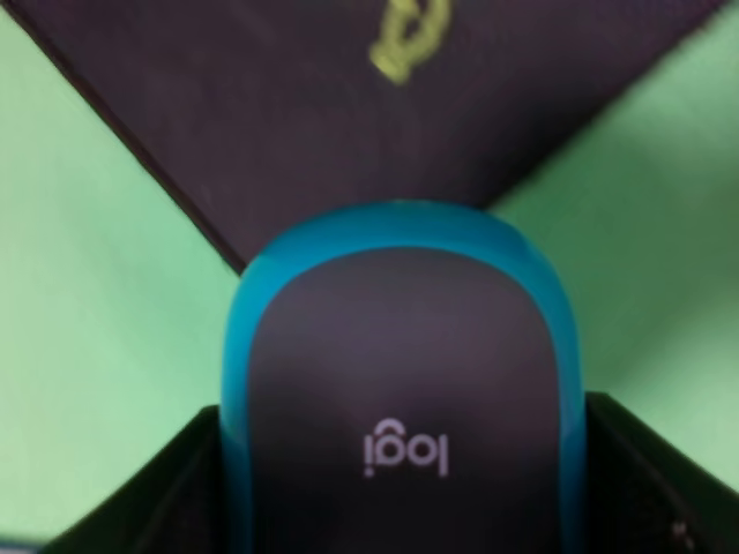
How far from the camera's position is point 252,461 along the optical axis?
9.2 centimetres

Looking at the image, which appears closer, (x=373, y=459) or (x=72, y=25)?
(x=373, y=459)

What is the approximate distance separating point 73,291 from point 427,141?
121mm

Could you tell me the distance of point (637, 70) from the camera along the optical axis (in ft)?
0.674

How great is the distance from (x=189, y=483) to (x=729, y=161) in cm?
18.8

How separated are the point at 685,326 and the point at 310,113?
133 mm

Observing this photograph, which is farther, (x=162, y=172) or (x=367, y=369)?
(x=162, y=172)

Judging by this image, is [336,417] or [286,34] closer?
[336,417]

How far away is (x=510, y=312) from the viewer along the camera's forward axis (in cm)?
9.1

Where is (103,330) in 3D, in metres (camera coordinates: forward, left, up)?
(0.227, 0.085, -0.019)

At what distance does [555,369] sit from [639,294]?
0.462 feet

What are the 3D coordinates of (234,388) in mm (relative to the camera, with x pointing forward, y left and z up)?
(94, 18, -15)

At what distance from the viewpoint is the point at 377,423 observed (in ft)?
0.293

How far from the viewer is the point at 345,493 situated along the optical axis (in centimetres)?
8.9

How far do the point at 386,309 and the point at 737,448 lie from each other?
0.613 ft

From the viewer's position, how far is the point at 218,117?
21.2 centimetres

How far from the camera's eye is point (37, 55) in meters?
0.211

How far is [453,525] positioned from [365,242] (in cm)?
3.8

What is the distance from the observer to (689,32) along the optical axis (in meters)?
0.202

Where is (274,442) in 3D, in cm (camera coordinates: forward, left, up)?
(9.1, 1.2, -2.2)

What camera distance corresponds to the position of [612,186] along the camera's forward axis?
213 mm
